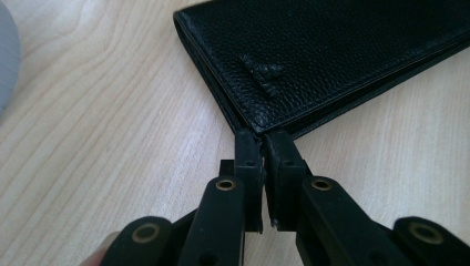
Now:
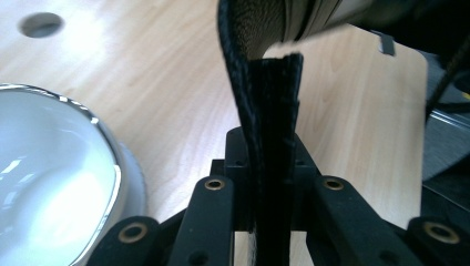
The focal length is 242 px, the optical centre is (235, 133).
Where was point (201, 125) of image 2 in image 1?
[78, 12]
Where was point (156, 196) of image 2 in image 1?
[3, 114]
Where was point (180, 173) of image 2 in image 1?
[41, 79]
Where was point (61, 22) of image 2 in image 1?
out of view
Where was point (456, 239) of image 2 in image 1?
on the gripper
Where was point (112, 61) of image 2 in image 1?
out of view
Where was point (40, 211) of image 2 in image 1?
out of view
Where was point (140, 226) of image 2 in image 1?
on the gripper
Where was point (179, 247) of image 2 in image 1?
on the gripper
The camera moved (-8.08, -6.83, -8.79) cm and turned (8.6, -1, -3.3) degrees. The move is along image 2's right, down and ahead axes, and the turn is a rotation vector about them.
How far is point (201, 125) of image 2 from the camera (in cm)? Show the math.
Match in image 1: (78, 12)
Lens distortion: small
Without the rotation = (78, 12) rotated by (-8.6, 1, 3.3) degrees = (99, 48)
Disparity in x = 99 − 201 = -102 px
Pixels from centre = 99 − 235 = -136 px
Depth = (focal length × move right − pixels from centre × move ahead) ÷ disparity = (242 × (-8.08) − (-136) × (-8.79)) ÷ (-102) = (-1955.36 − 1195.44) ÷ (-102) = -3150.8 ÷ (-102) = 30.9 cm
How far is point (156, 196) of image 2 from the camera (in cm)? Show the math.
Match in image 1: (3, 114)
Lens distortion: small
Without the rotation = (3, 114) rotated by (-8.6, 1, 3.3) degrees = (12, 137)
Disparity in x = 12 − 156 = -144 px
Pixels from centre = 12 − 235 = -223 px
Depth = (focal length × move right − pixels from centre × move ahead) ÷ disparity = (242 × (-8.08) − (-223) × (-8.79)) ÷ (-144) = (-1955.36 − 1960.17) ÷ (-144) = -3915.53 ÷ (-144) = 27.2 cm
